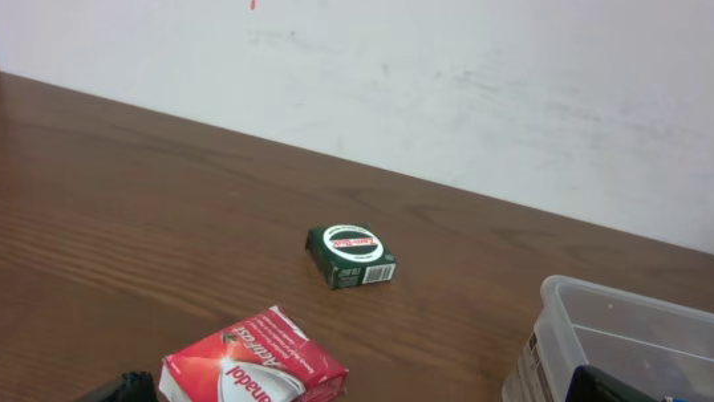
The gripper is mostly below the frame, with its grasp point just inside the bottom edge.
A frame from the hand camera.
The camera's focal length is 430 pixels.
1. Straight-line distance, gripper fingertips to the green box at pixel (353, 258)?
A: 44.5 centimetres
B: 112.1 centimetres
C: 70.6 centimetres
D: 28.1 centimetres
D
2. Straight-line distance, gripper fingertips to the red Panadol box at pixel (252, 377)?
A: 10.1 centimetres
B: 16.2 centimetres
B
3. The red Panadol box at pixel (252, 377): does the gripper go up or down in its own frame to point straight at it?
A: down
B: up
A
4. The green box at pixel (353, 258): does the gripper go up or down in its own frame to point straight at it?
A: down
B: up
A
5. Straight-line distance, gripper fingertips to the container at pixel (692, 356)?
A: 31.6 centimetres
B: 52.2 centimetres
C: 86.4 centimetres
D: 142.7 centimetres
A
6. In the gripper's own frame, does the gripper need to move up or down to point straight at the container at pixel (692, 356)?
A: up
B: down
B
